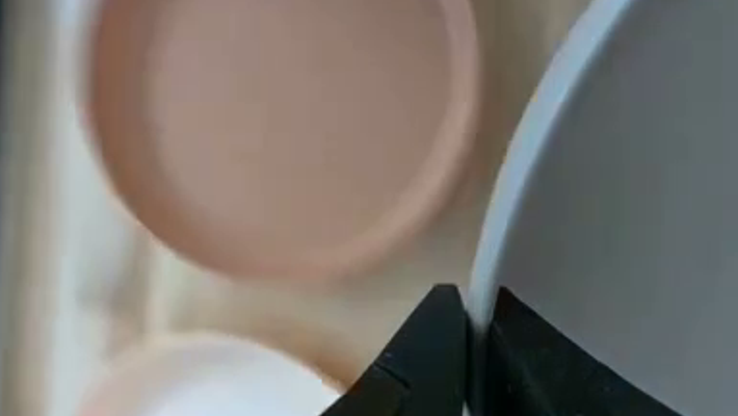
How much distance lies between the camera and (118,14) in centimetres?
30.2

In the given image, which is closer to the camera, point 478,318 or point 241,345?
point 478,318

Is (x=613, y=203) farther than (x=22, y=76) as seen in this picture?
No

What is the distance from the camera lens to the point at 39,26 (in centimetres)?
32.8

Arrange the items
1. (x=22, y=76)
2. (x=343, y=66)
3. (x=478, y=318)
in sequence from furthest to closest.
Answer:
1. (x=22, y=76)
2. (x=343, y=66)
3. (x=478, y=318)

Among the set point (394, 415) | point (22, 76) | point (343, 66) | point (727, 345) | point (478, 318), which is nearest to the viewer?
point (394, 415)

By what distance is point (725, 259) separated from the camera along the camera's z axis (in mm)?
117

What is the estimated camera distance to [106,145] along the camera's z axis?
0.305m

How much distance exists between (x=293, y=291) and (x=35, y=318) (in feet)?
0.486

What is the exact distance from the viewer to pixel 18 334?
1.139ft

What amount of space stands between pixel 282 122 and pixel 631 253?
0.209m

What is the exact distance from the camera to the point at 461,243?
276mm

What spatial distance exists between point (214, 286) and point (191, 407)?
0.209ft

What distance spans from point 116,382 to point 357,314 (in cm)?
12.9

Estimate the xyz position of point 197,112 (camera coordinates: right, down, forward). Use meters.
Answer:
(-0.082, -0.046, 0.307)

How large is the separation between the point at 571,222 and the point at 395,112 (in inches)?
7.14

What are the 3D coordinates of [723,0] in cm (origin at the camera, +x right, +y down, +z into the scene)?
(5.9, -3.4, 9.8)

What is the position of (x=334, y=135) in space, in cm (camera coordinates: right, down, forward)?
(-1.5, -3.3, 28.8)

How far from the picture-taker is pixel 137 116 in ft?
1.023

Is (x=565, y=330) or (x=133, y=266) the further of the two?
(x=133, y=266)

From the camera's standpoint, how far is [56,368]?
34.2 centimetres

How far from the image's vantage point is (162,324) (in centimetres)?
32.2

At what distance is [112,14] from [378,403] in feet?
0.942
